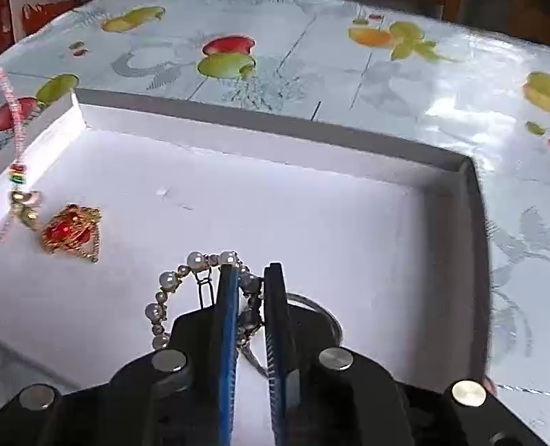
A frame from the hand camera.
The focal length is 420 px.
The spot at pixel (331, 198) vs the spot at pixel (28, 113), which is nearer the lens? Answer in a sentence.
Answer:
Pretty sure it's the spot at pixel (331, 198).
The spot at pixel (335, 186) vs the spot at pixel (41, 1), which is nearer the lens? Answer in a sentence.
Answer:
Pretty sure it's the spot at pixel (335, 186).
The spot at pixel (197, 438) vs the spot at pixel (52, 377), which is nearer the lens? Answer in a sentence.
Answer:
Pretty sure it's the spot at pixel (197, 438).
What depth does the camera see the spot at pixel (370, 93) at? Answer in a sentence.
Answer:
Its depth is about 349 mm.
Checking: how far is the spot at pixel (41, 1) from the spot at pixel (370, 93)? Tell me briefly.
Answer:
Roughly 2489 mm in a straight line.
Straight-line distance, the spot at pixel (197, 438) to the spot at pixel (331, 198)? Answer in a sentence.
Answer:
The distance is about 206 mm.
